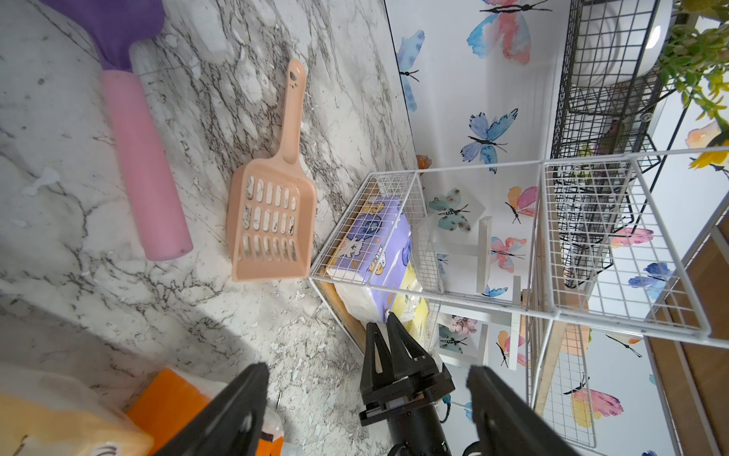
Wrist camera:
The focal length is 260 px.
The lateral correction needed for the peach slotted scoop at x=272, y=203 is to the left.
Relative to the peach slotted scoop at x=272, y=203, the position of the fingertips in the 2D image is lower.
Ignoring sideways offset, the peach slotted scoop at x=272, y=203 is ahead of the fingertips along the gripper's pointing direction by 17 centimeters.
